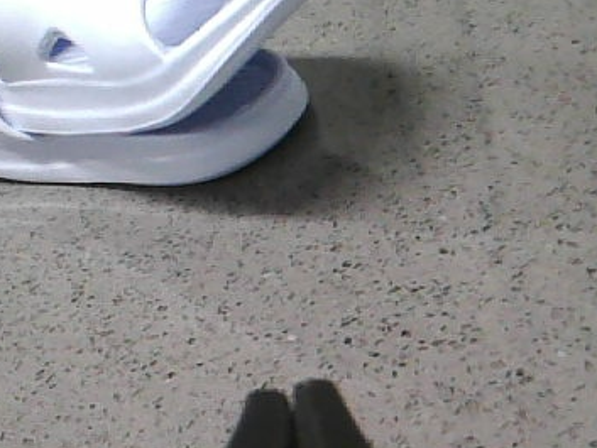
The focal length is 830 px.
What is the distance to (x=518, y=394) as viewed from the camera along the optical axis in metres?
0.213

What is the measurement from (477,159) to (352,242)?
54mm

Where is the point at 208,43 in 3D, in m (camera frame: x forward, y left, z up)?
(0.240, 0.026, 0.052)

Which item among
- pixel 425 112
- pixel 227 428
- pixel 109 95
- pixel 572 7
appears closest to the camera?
pixel 227 428

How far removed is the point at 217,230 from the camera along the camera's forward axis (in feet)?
1.007

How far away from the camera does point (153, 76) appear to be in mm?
257

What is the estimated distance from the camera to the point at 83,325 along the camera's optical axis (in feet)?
0.952

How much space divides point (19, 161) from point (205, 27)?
16.7 centimetres

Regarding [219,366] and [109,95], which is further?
[109,95]

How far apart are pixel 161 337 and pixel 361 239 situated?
74mm

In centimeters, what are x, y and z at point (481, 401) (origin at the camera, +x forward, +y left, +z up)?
(21.5, -4.7, -4.6)

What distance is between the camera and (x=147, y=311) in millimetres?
285

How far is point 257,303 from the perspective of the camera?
270mm

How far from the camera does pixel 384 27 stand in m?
0.383

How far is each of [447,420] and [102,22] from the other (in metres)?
0.161

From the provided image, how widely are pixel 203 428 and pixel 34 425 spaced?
6.1cm

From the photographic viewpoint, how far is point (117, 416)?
0.253 meters

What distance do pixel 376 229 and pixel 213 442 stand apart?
90 mm

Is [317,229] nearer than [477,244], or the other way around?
[477,244]

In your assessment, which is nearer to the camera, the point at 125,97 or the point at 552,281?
the point at 552,281

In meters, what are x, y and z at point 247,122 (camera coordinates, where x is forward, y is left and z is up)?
(0.313, 0.019, 0.038)

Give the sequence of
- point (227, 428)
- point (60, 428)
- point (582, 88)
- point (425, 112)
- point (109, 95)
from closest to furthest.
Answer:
point (227, 428)
point (60, 428)
point (109, 95)
point (582, 88)
point (425, 112)

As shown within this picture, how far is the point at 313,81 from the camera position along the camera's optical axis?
0.366 metres
